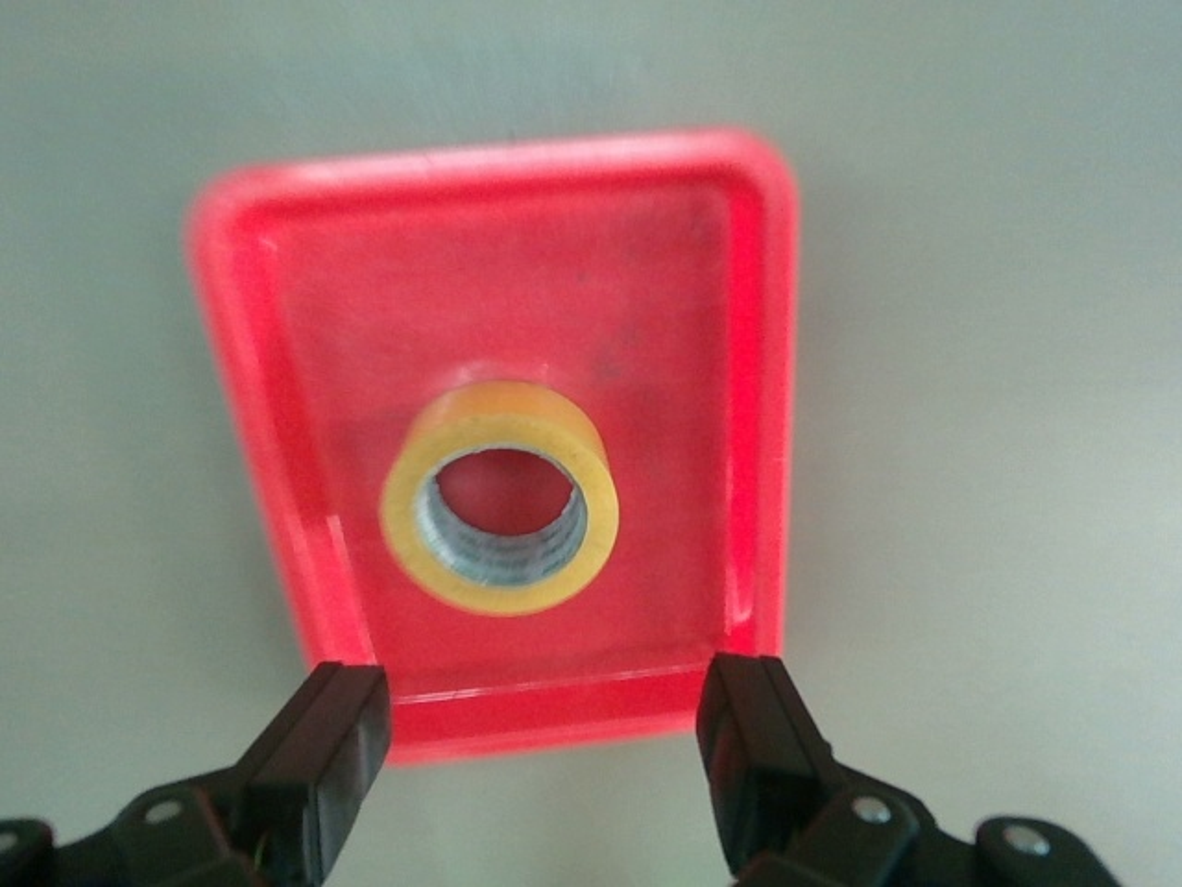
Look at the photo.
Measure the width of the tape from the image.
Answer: 113 mm
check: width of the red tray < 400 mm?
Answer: Yes
